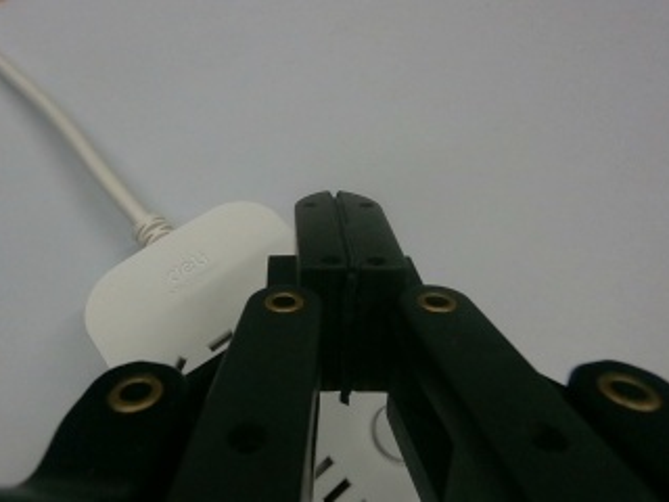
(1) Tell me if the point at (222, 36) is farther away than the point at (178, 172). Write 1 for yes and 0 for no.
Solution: 1
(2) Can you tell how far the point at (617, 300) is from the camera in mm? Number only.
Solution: 183
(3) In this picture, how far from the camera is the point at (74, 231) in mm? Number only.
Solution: 170
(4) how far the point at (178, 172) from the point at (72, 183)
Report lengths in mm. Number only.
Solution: 44
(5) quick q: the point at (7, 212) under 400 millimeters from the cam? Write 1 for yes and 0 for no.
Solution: 1
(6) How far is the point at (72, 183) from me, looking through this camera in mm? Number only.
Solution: 181
